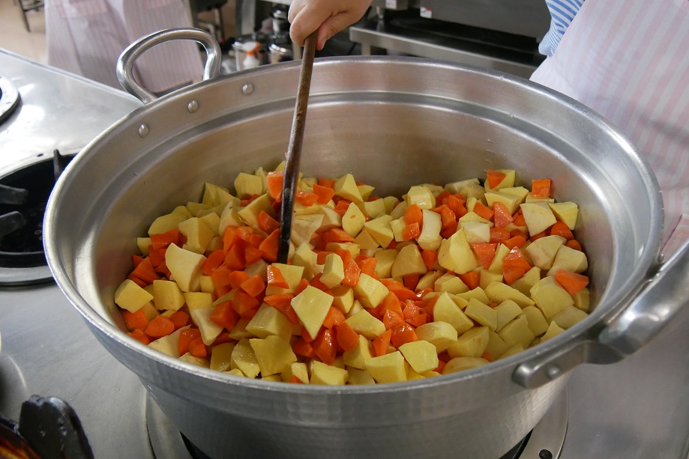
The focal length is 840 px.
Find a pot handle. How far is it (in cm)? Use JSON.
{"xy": [157, 40], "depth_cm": 74.6}
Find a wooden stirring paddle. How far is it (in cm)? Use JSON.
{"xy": [295, 150], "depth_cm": 74.9}
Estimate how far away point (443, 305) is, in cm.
73.2
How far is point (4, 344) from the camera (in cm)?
71.9
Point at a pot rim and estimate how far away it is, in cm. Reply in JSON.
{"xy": [543, 348], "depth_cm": 51.5}
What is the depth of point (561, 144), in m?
0.773
